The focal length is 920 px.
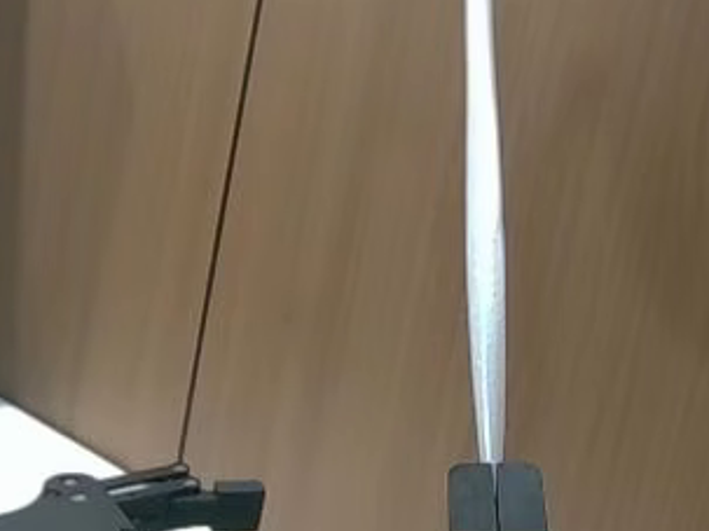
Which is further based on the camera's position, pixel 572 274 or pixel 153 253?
pixel 153 253

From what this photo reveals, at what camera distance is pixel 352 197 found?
0.593 metres

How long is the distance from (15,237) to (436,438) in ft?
1.568

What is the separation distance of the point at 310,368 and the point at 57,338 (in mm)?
295

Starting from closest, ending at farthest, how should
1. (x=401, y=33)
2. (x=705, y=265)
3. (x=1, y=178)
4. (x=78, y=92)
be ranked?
(x=705, y=265) < (x=401, y=33) < (x=78, y=92) < (x=1, y=178)

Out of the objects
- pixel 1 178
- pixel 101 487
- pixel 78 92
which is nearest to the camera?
pixel 101 487

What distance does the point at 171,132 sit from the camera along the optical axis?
0.704m

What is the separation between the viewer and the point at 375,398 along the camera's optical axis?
580 mm

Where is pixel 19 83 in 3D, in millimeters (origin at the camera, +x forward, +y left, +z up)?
(835, 291, 160)

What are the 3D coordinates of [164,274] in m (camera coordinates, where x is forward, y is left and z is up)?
(0.714, 0.142, -0.008)

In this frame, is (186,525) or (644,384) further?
(644,384)

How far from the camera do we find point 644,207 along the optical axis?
0.464m

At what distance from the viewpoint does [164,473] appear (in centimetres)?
34.9

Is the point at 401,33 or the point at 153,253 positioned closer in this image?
the point at 401,33

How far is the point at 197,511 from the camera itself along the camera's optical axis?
1.123 feet

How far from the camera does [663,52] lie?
0.456 metres

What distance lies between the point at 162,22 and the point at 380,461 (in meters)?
0.369

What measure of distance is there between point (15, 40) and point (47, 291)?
0.735 ft

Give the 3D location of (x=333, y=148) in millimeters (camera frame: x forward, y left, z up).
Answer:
(603, 13, 76)

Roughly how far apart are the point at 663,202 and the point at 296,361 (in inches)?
10.84

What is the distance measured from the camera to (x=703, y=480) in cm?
44.5

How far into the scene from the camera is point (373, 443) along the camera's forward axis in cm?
58.1

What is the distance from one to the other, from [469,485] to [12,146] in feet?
2.557
